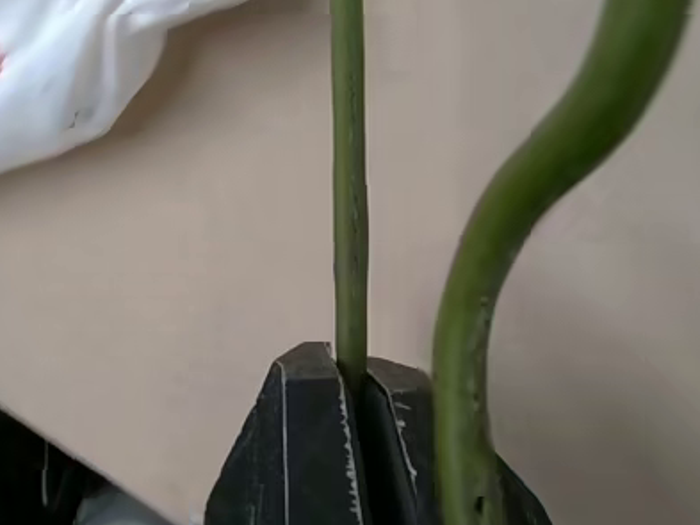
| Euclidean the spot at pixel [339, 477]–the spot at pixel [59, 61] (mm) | 138 |
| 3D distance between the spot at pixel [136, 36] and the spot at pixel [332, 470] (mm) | 127 |
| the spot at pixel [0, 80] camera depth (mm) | 172 |
